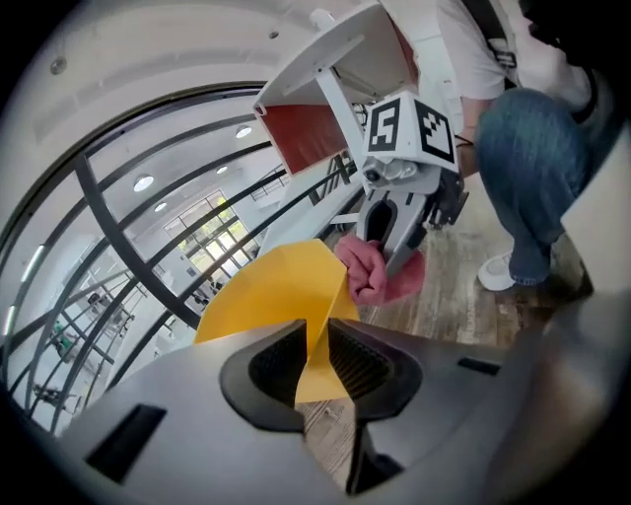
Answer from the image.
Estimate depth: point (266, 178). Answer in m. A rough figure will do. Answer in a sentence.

Point (266, 178) has a depth from the camera of 0.69 meters.

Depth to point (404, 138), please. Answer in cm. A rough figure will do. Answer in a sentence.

Point (404, 138) is at a depth of 10 centimeters.

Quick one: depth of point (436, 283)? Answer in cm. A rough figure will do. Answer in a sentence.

The distance from the camera to point (436, 283) is 35 centimeters.

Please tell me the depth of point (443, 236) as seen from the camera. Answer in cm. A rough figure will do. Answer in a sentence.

From the lens, point (443, 236) is about 46 centimeters away.

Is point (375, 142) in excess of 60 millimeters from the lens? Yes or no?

Yes.

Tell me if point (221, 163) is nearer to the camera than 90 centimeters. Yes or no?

Yes.

